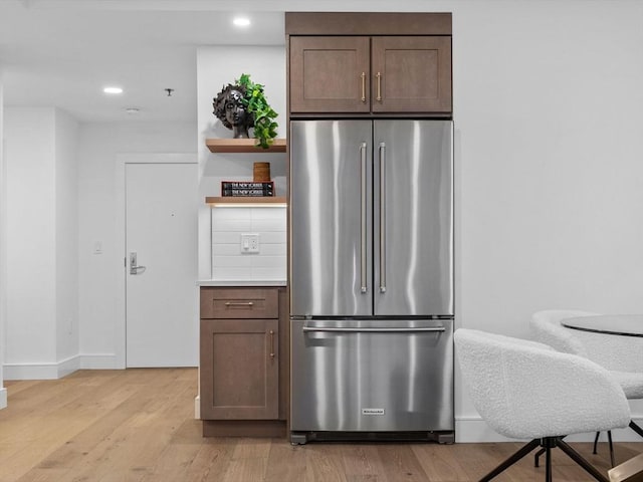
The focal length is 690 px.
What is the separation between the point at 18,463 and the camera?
3455mm

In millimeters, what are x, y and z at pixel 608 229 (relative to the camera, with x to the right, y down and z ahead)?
(1595, -64, 3840)

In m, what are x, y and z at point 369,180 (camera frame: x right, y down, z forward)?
(0.26, -0.33, 3.76)

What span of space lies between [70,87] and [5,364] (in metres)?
2.50

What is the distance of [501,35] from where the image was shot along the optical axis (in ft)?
12.7

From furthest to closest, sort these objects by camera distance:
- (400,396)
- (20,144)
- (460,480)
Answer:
(20,144) → (400,396) → (460,480)

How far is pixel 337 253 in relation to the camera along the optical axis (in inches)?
148

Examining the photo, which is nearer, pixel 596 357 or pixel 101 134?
pixel 596 357

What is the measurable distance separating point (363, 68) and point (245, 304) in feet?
4.85

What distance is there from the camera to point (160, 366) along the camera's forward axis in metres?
6.67

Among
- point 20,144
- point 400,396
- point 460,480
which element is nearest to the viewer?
point 460,480

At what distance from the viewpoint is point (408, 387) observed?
3.75m

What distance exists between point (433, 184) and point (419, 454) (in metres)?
1.43

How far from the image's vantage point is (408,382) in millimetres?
3750

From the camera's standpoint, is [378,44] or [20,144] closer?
[378,44]

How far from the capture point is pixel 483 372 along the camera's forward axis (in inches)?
102

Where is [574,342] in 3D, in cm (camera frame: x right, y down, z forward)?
(116, 47, 316)

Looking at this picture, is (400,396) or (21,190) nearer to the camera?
(400,396)

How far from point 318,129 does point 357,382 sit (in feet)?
4.57

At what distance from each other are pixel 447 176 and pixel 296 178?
82 cm

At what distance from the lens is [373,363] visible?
375 centimetres

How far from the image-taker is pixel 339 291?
12.3ft

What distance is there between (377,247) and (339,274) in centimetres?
25
